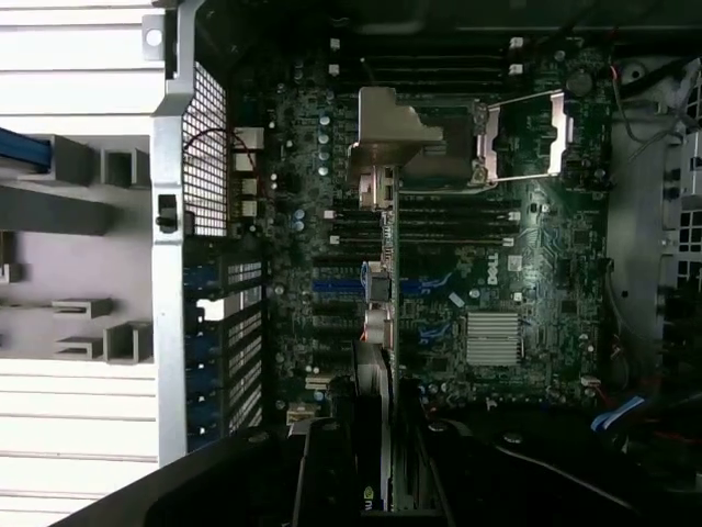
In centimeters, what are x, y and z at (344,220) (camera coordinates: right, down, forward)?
(-0.4, -4.1, 36.0)

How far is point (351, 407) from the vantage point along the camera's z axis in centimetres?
12.9

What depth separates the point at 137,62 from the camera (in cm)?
38.8

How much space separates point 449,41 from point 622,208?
203mm

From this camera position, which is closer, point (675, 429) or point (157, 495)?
point (157, 495)

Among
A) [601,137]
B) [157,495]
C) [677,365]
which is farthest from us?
[601,137]

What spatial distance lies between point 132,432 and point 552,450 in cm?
41.3

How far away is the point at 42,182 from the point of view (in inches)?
14.45

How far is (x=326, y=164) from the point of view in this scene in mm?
362

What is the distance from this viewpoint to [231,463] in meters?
0.089

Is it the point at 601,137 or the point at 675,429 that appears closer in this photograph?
the point at 675,429

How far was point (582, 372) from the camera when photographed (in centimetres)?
35.9

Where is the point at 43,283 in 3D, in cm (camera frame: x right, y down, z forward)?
(-28.6, 1.4, 39.8)

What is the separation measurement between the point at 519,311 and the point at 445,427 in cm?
27.5

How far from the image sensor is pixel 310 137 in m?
0.362

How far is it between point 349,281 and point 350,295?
0.040ft

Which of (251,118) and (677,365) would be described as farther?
(251,118)

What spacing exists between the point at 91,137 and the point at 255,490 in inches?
15.89

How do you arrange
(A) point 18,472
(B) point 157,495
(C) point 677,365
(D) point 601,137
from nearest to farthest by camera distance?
(B) point 157,495 → (C) point 677,365 → (D) point 601,137 → (A) point 18,472

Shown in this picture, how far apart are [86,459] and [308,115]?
382 mm

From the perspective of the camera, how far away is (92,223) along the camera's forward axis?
375mm

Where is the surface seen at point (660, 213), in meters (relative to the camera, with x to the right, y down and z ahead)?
(0.266, -0.047, 0.365)

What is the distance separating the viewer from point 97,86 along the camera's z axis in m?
0.392
